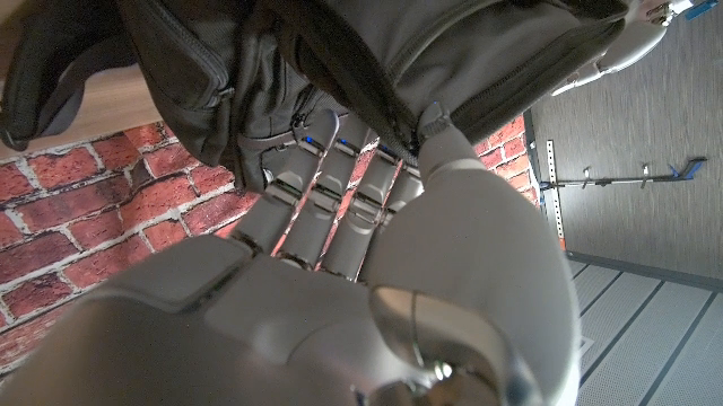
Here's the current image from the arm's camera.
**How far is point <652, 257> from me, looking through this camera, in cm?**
160.8 cm

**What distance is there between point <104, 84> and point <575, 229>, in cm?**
256.4 cm

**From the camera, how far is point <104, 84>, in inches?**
14.0 in

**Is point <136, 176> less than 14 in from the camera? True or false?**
false

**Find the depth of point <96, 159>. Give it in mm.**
545 mm

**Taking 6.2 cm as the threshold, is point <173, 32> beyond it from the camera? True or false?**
true

